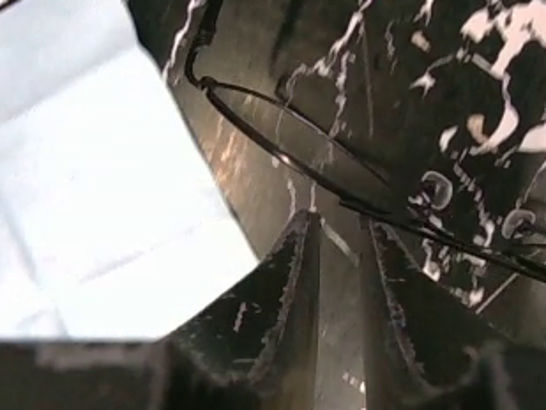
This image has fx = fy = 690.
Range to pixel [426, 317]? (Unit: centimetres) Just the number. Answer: 9.1
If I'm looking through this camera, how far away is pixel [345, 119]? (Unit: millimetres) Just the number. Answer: 186
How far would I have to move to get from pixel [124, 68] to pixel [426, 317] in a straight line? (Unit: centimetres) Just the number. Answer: 13.6
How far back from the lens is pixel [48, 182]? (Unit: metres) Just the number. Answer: 0.211
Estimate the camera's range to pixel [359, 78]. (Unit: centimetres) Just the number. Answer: 18.3
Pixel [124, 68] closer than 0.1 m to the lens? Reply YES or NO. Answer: NO
